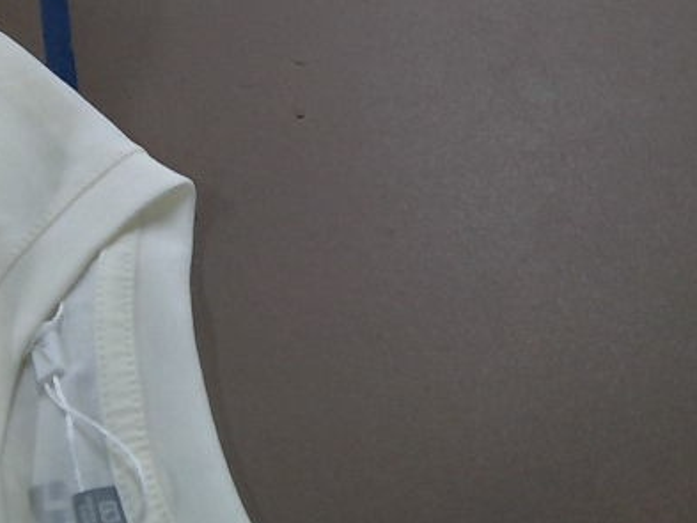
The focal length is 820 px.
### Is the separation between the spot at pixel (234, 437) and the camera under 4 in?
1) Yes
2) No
2

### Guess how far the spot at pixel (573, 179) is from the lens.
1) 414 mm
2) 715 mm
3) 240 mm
3

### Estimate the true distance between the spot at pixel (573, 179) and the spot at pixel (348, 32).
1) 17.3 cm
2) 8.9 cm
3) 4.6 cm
2

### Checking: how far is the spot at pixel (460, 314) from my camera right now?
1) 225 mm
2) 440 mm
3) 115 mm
1

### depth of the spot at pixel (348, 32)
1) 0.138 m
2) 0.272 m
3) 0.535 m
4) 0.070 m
2

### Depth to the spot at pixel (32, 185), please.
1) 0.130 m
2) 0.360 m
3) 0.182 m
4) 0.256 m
4

